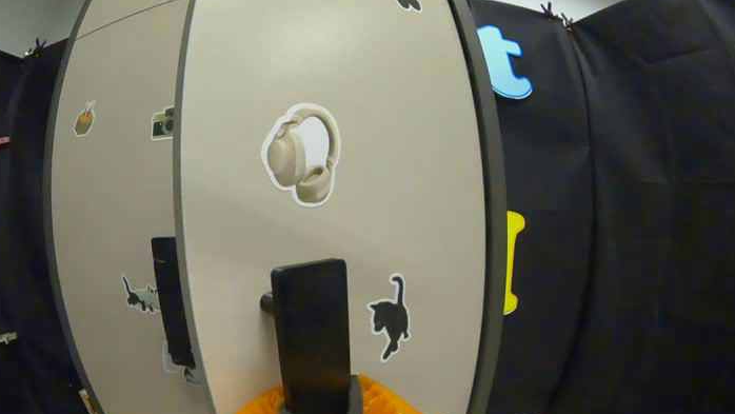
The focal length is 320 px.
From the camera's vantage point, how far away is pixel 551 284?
2.020 feet

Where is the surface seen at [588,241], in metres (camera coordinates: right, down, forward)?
(0.537, 0.069, 0.608)

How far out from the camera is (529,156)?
0.64m

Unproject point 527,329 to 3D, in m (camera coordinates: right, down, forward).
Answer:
(0.386, 0.301, 0.615)

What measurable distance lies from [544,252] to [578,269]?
0.12 meters

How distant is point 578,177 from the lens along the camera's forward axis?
62.1 cm

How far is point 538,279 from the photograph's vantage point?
0.62 metres

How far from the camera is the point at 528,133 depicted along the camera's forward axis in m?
0.64

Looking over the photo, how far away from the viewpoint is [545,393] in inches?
22.87

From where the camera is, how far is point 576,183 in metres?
0.62

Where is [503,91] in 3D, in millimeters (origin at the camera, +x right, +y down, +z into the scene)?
(325, -312, 636)

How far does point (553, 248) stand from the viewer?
0.62 meters

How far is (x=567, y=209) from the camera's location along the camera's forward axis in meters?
0.62
